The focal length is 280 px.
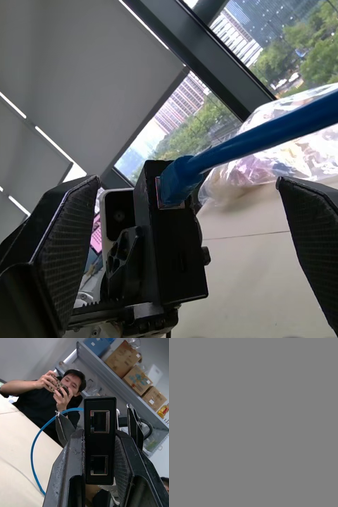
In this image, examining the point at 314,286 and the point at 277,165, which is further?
the point at 277,165

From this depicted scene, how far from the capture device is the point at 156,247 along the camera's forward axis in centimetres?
12.8

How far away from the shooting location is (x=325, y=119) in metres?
0.061

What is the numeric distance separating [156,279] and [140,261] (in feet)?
0.069

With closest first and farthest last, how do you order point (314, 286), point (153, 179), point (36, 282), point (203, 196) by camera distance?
point (36, 282) < point (314, 286) < point (153, 179) < point (203, 196)

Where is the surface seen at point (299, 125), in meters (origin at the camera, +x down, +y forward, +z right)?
(-0.010, 0.064, 0.030)

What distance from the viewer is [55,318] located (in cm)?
6.5

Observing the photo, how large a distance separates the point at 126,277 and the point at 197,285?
42mm

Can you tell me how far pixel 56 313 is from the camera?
6.5cm

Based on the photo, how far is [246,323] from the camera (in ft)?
1.015

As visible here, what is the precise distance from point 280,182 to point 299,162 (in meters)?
0.392

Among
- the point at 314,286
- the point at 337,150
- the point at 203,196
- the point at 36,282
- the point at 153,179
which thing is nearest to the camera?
the point at 36,282

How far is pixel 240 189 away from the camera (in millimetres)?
531

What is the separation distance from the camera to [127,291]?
15.3 cm

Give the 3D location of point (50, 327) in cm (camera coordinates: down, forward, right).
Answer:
(3.7, 6.4, -2.8)

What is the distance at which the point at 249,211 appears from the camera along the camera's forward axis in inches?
20.77

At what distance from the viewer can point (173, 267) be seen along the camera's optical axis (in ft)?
0.417

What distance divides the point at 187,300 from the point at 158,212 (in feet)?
0.138

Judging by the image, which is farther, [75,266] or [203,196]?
[203,196]

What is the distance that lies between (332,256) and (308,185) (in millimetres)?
22

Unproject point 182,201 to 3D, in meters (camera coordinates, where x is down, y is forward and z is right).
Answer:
(0.016, 0.137, 0.007)

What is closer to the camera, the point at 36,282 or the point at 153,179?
the point at 36,282
